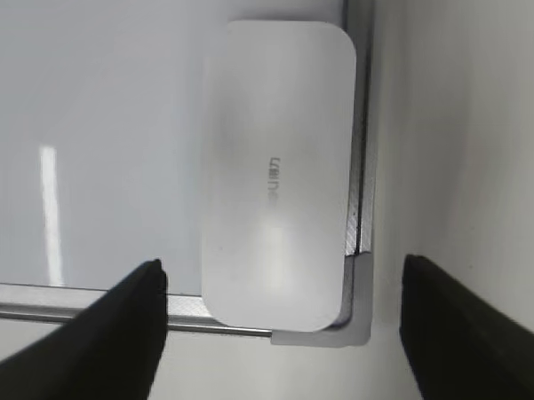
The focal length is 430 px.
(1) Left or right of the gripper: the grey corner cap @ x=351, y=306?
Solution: right
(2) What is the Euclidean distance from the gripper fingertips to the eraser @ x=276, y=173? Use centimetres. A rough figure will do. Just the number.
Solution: 8
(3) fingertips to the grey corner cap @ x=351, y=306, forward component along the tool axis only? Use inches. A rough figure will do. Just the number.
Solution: 3
